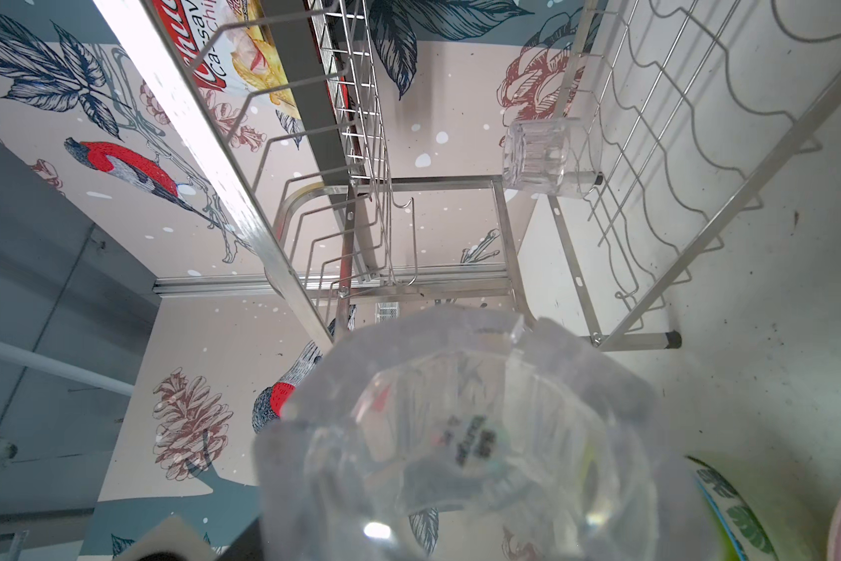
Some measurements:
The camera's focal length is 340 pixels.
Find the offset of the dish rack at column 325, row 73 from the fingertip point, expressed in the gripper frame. 13.6 cm left, 12.2 cm up and 34.5 cm forward in the hand's frame.
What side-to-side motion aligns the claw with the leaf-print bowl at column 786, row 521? It's 18.4 cm right.
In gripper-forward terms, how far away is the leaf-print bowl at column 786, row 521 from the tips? About 5.0 cm, forward only.
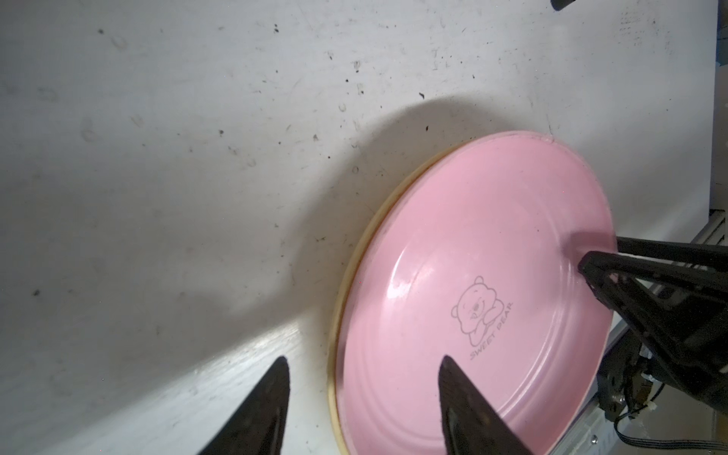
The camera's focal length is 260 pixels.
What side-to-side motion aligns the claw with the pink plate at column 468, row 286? It's 6.6 cm right.
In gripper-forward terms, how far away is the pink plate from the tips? About 6.0 cm, forward only.
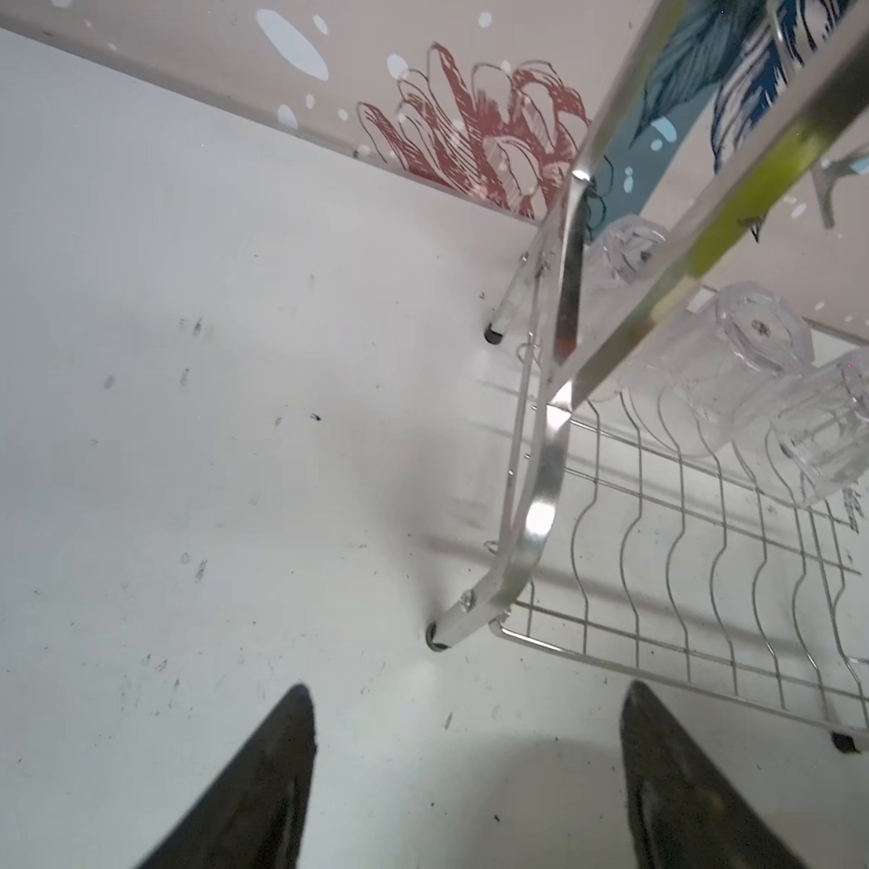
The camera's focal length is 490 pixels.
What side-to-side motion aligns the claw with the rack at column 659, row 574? It's 14.8 cm right.
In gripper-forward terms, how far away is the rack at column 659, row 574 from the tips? About 21.6 cm, forward only.
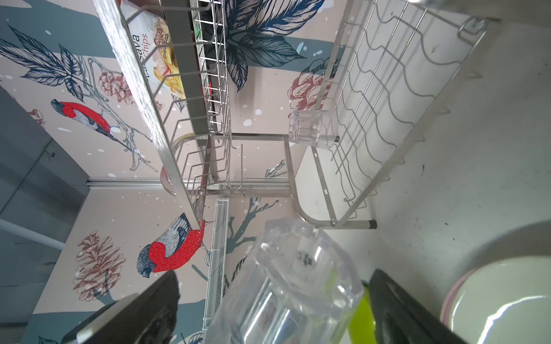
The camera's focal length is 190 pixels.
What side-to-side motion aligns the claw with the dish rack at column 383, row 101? It's 20.0 cm right.
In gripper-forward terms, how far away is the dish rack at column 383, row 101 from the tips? About 30.0 cm, forward only.
